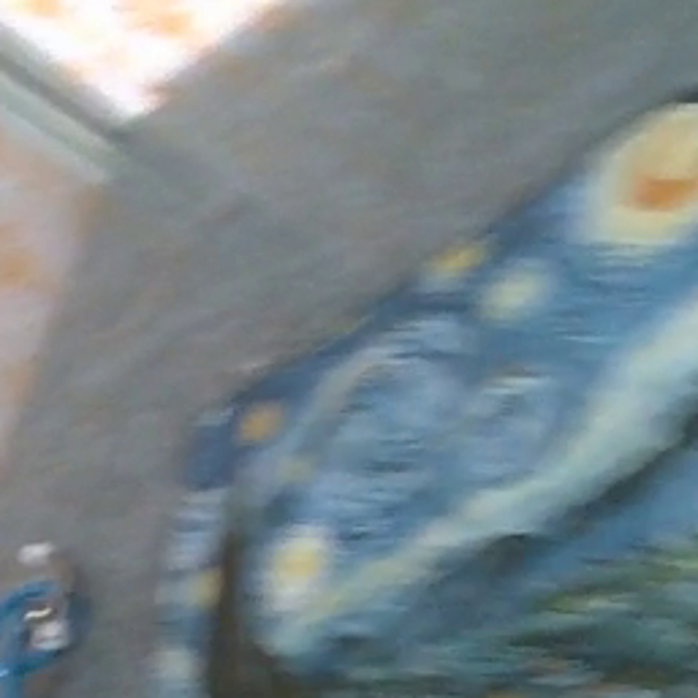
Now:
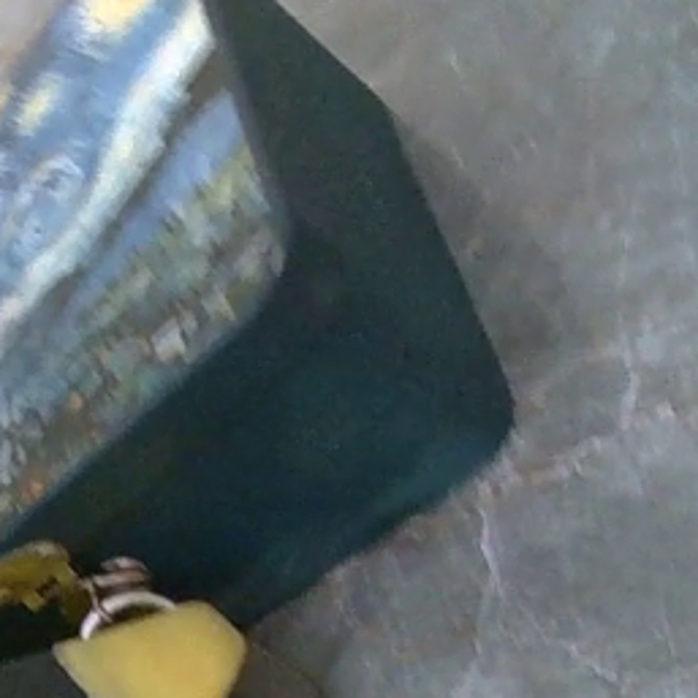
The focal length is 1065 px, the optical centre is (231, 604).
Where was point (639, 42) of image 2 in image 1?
out of view
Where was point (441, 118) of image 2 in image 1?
out of view
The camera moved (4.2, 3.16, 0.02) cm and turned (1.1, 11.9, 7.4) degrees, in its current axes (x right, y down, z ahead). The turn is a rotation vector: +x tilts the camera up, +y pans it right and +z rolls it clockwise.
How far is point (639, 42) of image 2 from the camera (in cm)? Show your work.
In image 1: out of view, so can't triangulate
Depth by eye ≈ 21.9 cm
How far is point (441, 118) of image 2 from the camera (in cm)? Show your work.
In image 1: out of view, so can't triangulate
Depth by eye ≈ 25.6 cm
